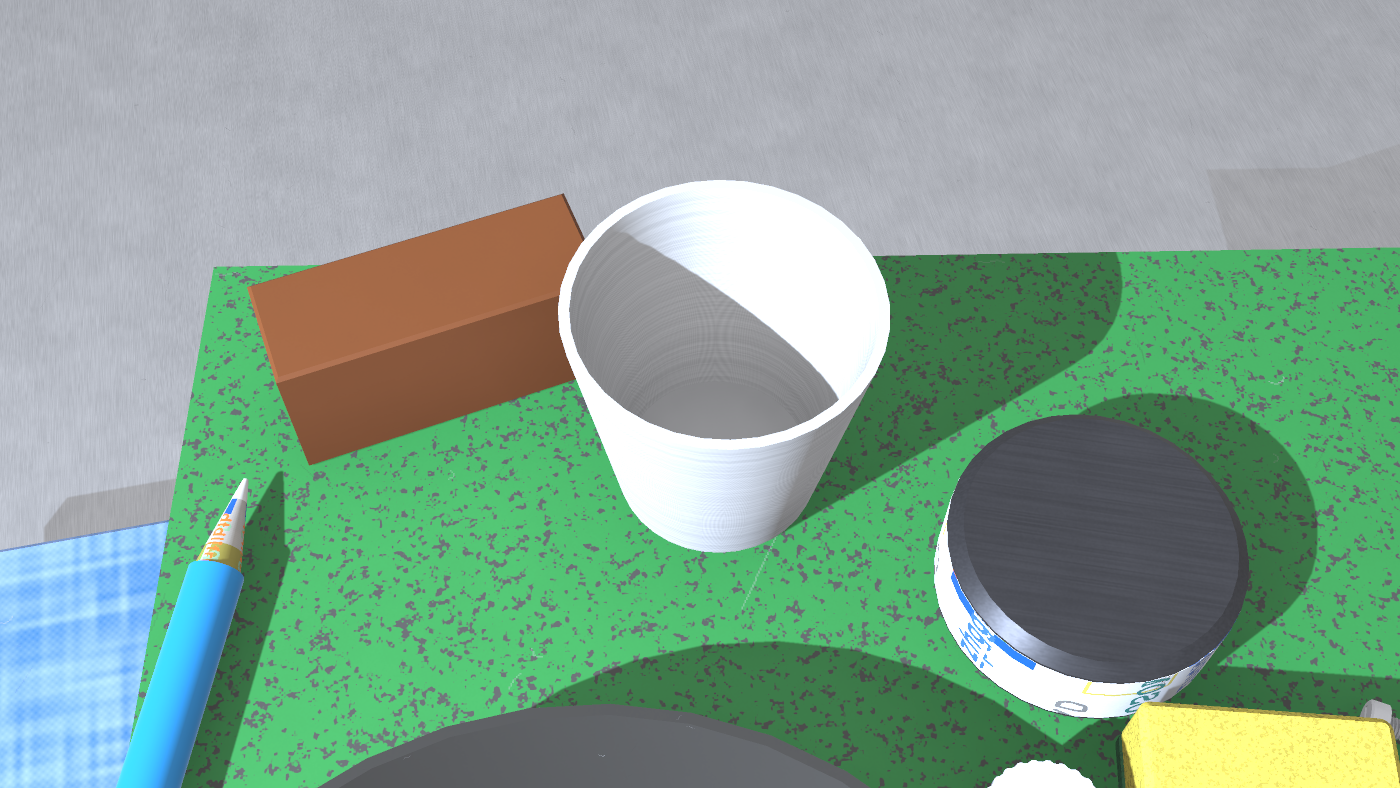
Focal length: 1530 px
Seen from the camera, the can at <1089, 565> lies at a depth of 42.5 cm.
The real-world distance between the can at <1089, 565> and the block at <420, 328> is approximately 20.3 cm.
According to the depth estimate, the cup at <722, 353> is 48.3 cm from the camera.
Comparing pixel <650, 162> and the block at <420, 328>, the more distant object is pixel <650, 162>.
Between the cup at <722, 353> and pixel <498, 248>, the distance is 7.8 cm.
